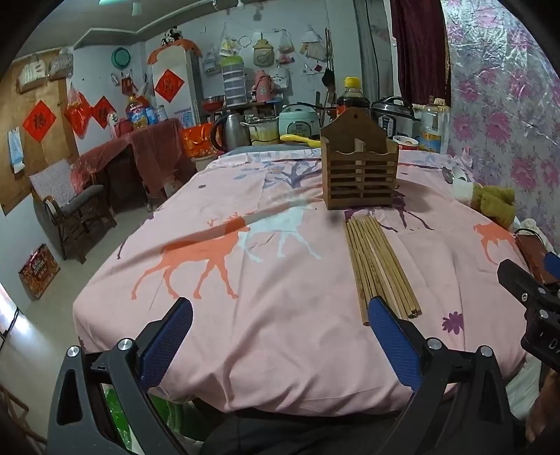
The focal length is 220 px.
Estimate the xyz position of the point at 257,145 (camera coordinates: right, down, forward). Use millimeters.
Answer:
(-121, -462, 1003)

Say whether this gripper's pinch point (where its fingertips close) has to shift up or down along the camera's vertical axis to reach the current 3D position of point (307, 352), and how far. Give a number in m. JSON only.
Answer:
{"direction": "down", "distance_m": 0.079}

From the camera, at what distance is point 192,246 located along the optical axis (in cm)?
35.3

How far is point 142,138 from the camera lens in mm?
1331

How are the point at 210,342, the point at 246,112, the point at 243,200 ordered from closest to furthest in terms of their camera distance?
the point at 210,342, the point at 243,200, the point at 246,112

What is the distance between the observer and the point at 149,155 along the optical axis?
1.461 meters

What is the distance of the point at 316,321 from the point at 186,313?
158mm

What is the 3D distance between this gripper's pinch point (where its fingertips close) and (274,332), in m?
0.107

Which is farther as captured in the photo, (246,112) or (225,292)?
(246,112)

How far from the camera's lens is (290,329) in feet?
0.711

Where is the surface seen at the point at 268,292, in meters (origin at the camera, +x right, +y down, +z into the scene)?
(-0.016, 0.067, 0.263)

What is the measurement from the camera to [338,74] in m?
1.777

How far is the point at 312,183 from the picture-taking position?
20.25 inches

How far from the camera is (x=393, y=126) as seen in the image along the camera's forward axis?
0.856m

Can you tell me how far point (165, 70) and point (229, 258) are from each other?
273.0 cm

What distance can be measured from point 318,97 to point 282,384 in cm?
268.0

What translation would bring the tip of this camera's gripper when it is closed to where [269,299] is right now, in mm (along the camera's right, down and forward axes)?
(-14, 39, 122)

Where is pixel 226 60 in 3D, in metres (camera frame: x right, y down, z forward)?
(-0.572, -1.860, 1.630)

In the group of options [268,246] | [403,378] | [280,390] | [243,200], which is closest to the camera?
[403,378]

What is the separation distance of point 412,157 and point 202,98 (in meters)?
2.526

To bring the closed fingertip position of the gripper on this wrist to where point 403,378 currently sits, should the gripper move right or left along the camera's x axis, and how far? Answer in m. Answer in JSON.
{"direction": "right", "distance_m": 0.051}

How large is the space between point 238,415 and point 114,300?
9.74 inches

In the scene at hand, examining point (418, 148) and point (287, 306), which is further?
point (418, 148)

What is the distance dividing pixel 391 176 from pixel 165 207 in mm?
535

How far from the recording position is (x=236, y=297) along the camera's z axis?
25.9cm

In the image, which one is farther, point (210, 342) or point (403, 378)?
point (210, 342)

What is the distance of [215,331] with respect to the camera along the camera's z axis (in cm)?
21.8
